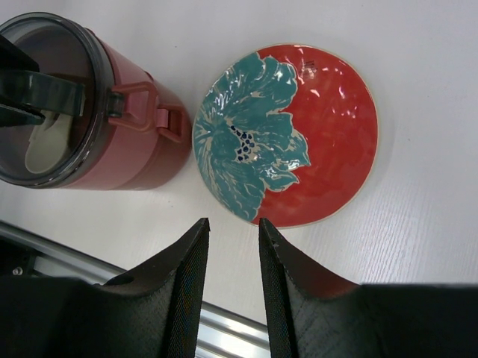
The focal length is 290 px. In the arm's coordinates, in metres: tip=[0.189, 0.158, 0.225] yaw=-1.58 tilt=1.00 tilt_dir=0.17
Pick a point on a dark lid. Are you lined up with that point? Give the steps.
Dark lid: at (67, 52)
Going straight down, the gripper lands at: (279, 216)
Gap right in the image: about -0.148 m
Gap up in the image: about 0.132 m
Image right, in the arm's axes = (cos(yaw), sin(yaw)) = (cos(-1.58), sin(-1.58)) = (-0.009, -1.000)
Image up, in the arm's axes = (-sin(yaw), cos(yaw)) = (1.000, -0.009)
Move = gap right * image right + gap up * image up = -0.148 * (-0.009, -1.000) + 0.132 * (1.000, -0.009) = (0.133, 0.147) m
Target = tip + move = (0.189, 0.158) + (0.133, 0.147) = (0.322, 0.305) m
Length of the move = sqrt(0.133^2 + 0.147^2) = 0.198 m
Lined up (within 0.02 m)? 0.198 >= 0.02, so no
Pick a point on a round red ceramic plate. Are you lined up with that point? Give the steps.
Round red ceramic plate: at (286, 130)
Going straight down, the gripper lands at: (279, 216)
Gap right in the image: about 0.009 m
Gap up in the image: about 0.101 m
Image right, in the arm's axes = (cos(yaw), sin(yaw)) = (cos(-1.58), sin(-1.58)) = (-0.009, -1.000)
Image up, in the arm's axes = (-sin(yaw), cos(yaw)) = (1.000, -0.009)
Move = gap right * image right + gap up * image up = 0.009 * (-0.009, -1.000) + 0.101 * (1.000, -0.009) = (0.101, -0.010) m
Target = tip + move = (0.189, 0.158) + (0.101, -0.010) = (0.290, 0.148) m
Length of the move = sqrt(0.101^2 + (-0.010)^2) = 0.101 m
Lined up (within 0.02 m)? 0.101 >= 0.02, so no
